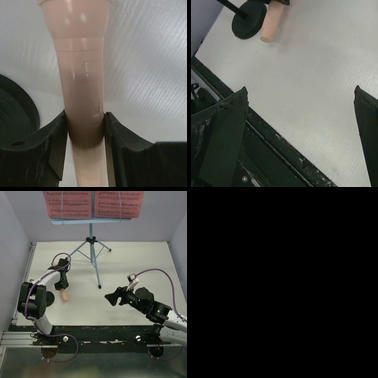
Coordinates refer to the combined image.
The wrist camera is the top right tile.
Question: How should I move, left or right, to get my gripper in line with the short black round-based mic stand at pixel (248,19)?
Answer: left

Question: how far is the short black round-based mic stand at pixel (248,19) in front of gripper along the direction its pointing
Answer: about 14.0 in

